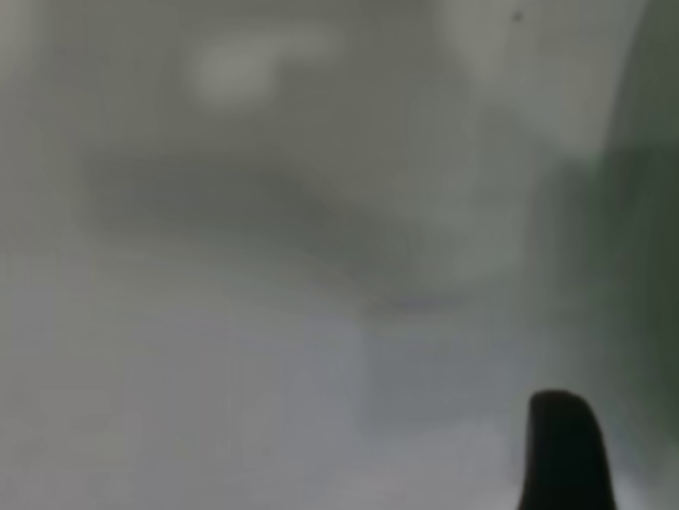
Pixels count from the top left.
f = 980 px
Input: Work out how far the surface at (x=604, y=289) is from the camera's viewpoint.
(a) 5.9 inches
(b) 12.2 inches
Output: a
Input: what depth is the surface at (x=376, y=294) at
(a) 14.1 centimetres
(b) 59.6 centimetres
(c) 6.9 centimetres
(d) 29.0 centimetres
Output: a
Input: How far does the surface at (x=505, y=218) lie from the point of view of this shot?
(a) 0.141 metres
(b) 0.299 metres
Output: a
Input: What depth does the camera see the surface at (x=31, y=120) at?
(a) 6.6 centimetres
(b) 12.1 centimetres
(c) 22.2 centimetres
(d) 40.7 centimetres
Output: b
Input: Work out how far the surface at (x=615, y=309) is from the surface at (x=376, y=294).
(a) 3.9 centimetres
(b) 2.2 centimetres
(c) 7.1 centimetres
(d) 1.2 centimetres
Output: a
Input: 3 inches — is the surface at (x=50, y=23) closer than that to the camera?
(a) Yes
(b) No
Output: b
